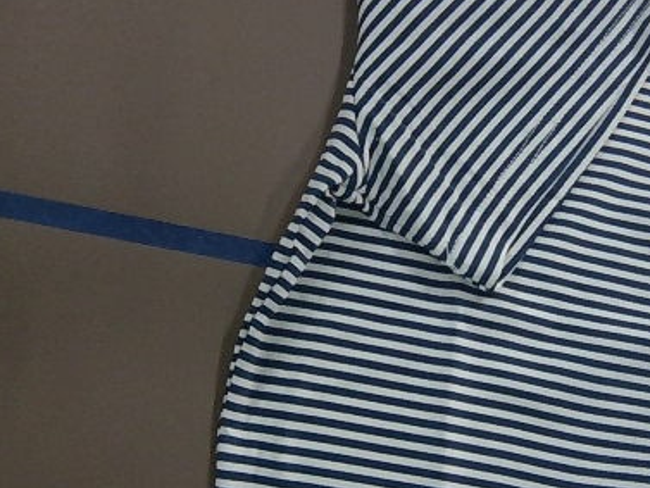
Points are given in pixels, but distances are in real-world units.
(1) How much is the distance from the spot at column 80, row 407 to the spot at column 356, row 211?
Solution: Approximately 12.6 centimeters.
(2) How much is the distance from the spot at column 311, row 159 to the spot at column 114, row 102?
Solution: Approximately 7.8 centimeters.
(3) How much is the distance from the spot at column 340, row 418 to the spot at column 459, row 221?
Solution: Approximately 9.0 centimeters.
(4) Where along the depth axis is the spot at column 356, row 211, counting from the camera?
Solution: Approximately 32.1 centimeters.
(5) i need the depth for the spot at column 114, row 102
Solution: Approximately 32.3 centimeters.
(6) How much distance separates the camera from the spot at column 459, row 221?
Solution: Approximately 31.6 centimeters.
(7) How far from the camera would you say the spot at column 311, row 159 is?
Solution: Approximately 32.6 centimeters.
